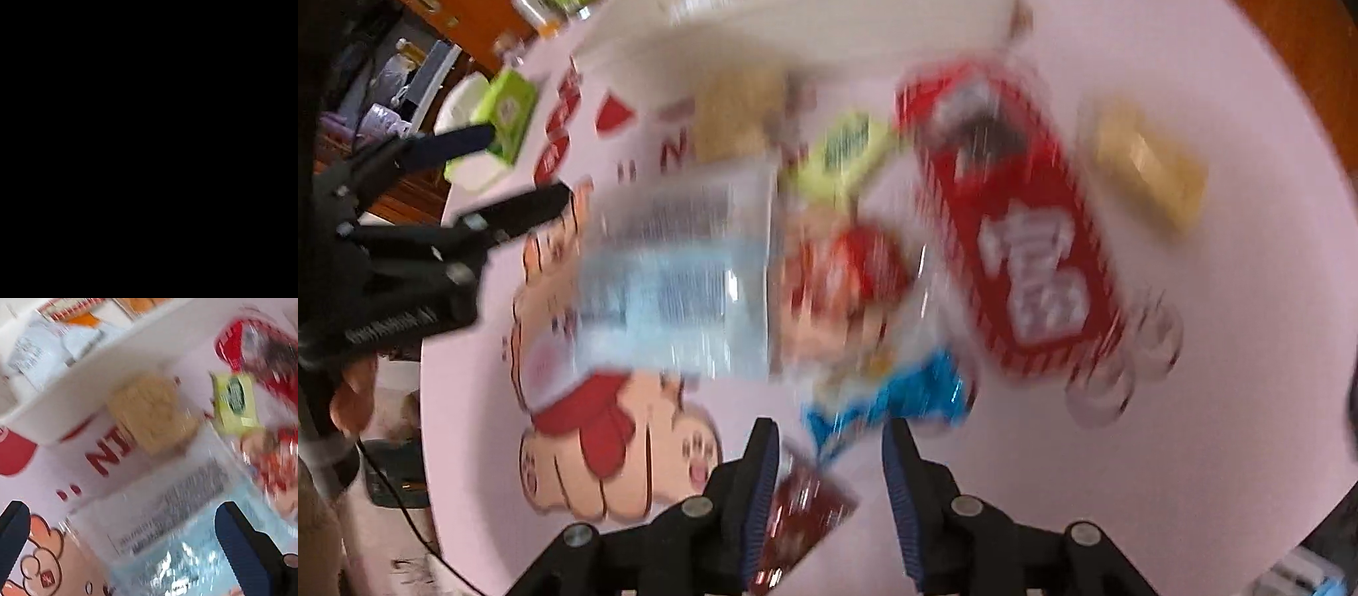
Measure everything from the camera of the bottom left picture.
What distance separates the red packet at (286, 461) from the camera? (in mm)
210 millimeters from the camera.
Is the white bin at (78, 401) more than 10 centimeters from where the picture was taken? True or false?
true
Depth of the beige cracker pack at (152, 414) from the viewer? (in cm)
Estimated at 23.2 centimeters.
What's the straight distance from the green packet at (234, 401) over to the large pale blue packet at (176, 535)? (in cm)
Looks like 13.3 centimeters.
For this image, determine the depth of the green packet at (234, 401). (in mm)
242 millimeters, roughly.
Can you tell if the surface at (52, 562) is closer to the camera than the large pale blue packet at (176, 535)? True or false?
false
